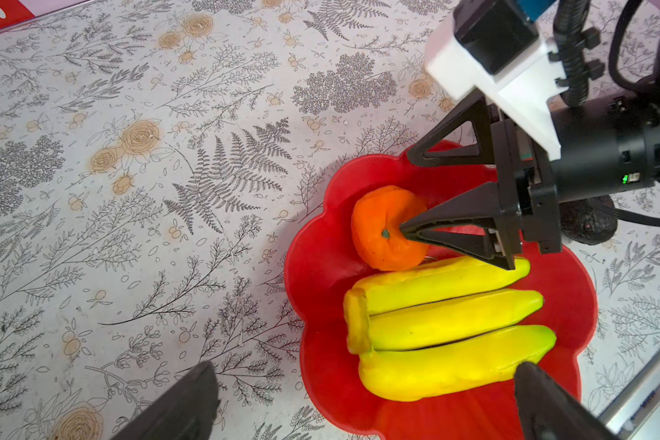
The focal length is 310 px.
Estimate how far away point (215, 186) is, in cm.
32.4
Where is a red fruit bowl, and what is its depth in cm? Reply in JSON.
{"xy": [464, 426], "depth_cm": 22.5}
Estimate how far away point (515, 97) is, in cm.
14.6
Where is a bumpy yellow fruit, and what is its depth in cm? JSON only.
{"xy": [455, 367], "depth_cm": 22.9}
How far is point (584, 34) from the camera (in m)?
0.14
